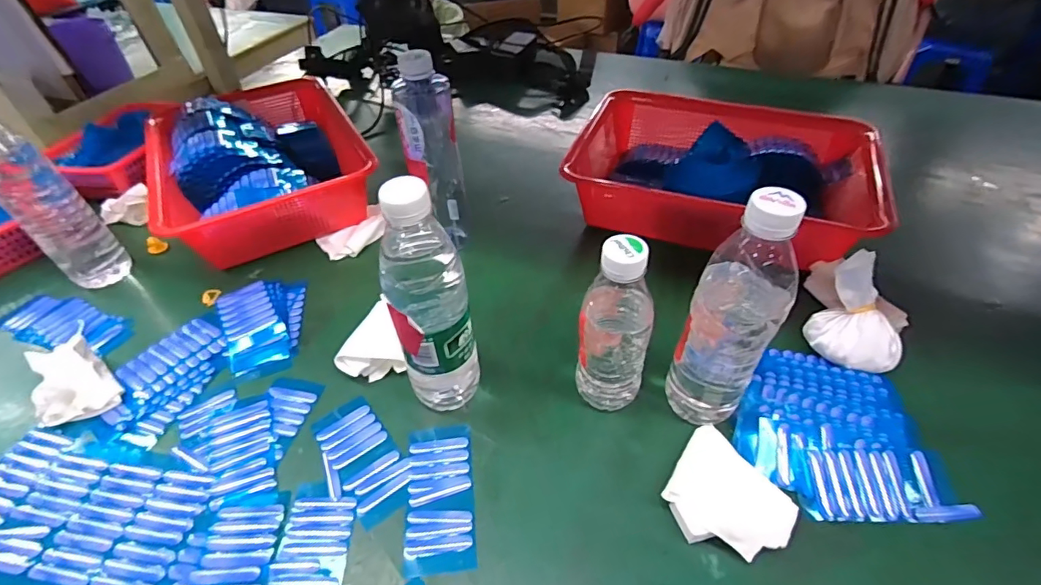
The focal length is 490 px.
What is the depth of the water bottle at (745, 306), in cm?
37.9
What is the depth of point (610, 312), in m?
0.38
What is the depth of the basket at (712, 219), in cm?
64.6
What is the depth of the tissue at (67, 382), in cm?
48.6
